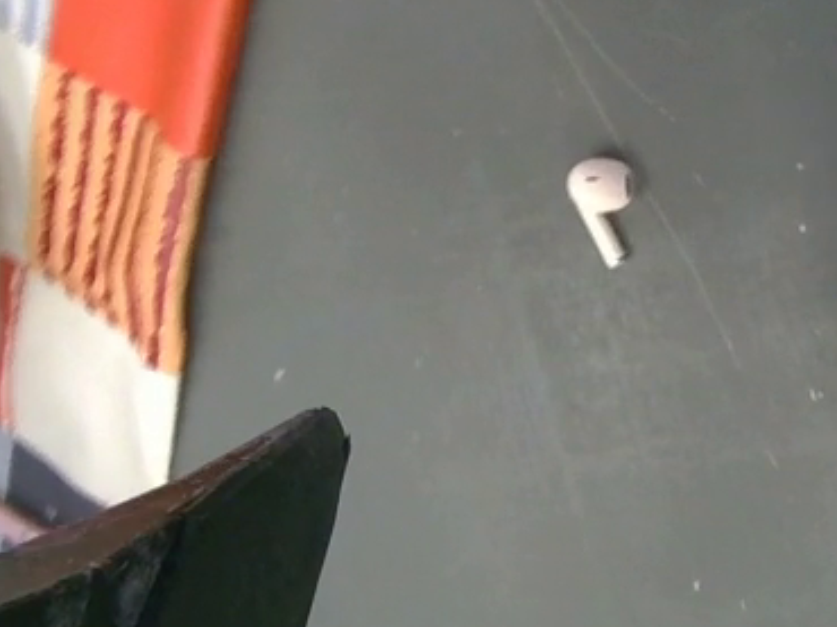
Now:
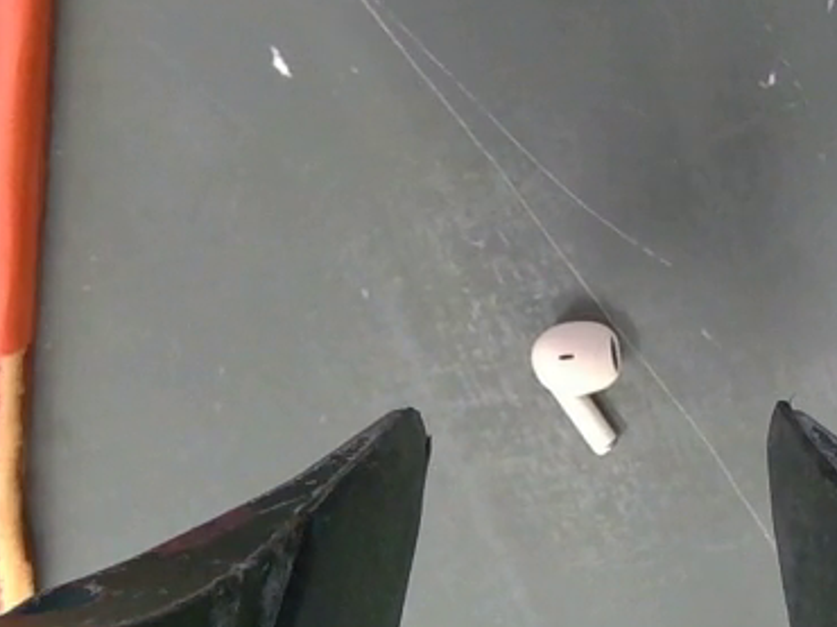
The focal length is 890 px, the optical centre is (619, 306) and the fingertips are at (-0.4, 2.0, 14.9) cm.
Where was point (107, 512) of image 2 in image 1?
[246, 297]
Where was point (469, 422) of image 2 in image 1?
[519, 239]
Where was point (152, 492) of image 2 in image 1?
[282, 283]
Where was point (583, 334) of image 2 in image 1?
[607, 167]
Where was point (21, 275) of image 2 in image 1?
[218, 99]
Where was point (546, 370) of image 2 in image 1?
[576, 188]
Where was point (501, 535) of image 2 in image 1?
[532, 335]
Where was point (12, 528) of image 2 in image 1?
[178, 300]
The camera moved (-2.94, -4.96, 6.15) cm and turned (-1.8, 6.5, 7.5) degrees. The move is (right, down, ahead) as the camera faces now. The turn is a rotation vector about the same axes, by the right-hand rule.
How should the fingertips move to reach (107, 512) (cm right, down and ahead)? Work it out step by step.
Same point in image 1: (246, 297)
Lens distortion: small
Corrected for the turn = (246, 297) rotated by (1.8, -6.5, -7.5) degrees = (121, 326)
Parallax in y = 326 − 512 = -186 px
Pixels from centre = 326 − 306 = 20 px
Depth = (focal length × move down − pixels from centre × move ahead) ÷ parallax = (890 × (-4.96) − 20 × 6.15) ÷ (-186) = (-4414.4 − 123) ÷ (-186) = -4537.4 ÷ (-186) = 24.4 cm
Right of the camera ≈ -14.2 cm
Down from the camera ≈ 5.7 cm
From the fingertips = (right, down, depth) − fingertips = (-14.2, 5.7, 24.4) − (-0.4, 2.0, 14.9) = (-13.8, 3.7, 9.5) cm
Between the fingers? no
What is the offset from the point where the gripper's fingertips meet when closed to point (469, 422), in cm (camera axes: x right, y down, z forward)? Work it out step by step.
Same point in image 1: (519, 239)
Lens distortion: small
Corrected for the turn = (519, 239) rotated by (1.8, -6.5, -7.5) degrees = (405, 230)
Parallax in y = 230 − 422 = -192 px
Pixels from centre = 230 − 306 = -76 px
Depth = (focal length × move down − pixels from centre × move ahead) ÷ parallax = (890 × (-4.96) − (-76) × 6.15) ÷ (-192) = (-4414.4 − (-467.4)) ÷ (-192) = -3947 ÷ (-192) = 20.6 cm
Right of the camera = (x − centre x) × depth ÷ focal length = (469 − 619) × 20.6 ÷ 890 = -3.5 cm
Down from the camera = (y − centre y) × depth ÷ focal length = (422 − 306) × 20.6 ÷ 890 = 2.7 cm
From the fingertips = (right, down, depth) − fingertips = (-3.5, 2.7, 20.6) − (-0.4, 2.0, 14.9) = (-3.1, 0.7, 5.7) cm
Between the fingers? no
